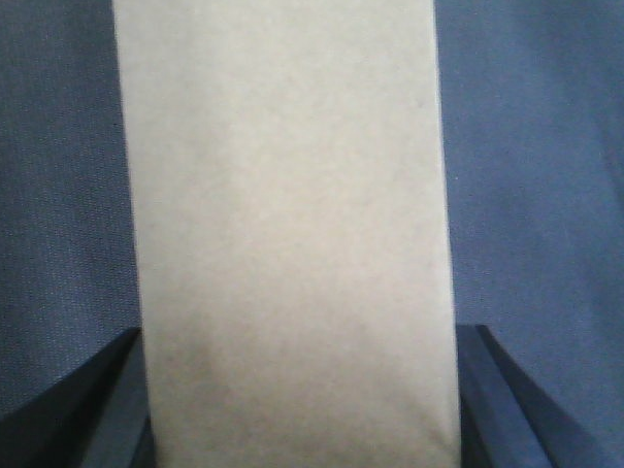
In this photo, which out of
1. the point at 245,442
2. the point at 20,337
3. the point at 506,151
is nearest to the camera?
the point at 245,442

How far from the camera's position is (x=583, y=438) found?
6.8 centimetres

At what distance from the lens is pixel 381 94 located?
0.256ft

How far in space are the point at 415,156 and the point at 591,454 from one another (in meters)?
0.045

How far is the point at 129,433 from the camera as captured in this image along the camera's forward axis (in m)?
0.075

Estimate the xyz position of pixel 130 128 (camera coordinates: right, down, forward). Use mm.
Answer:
(-28, -16, 79)

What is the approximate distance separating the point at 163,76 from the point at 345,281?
42mm

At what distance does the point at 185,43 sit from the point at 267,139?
2.0cm

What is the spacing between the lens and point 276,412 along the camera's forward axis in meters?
0.076

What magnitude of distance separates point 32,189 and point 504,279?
0.318 m

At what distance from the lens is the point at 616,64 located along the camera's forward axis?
0.441m

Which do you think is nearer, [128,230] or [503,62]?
[128,230]

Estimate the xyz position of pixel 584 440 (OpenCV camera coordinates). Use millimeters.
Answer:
(35, 26, 68)

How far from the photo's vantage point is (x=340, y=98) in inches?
3.05

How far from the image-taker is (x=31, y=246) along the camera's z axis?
278 millimetres

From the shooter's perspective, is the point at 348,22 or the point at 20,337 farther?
the point at 20,337

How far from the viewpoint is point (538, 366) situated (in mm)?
392

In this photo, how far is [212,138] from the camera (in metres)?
0.077

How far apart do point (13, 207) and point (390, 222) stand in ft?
0.868

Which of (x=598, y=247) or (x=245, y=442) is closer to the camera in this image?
(x=245, y=442)

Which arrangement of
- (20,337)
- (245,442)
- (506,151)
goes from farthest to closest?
(506,151), (20,337), (245,442)

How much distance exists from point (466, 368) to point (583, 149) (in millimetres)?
378

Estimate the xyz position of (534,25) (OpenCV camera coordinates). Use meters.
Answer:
(0.174, -0.164, 0.404)
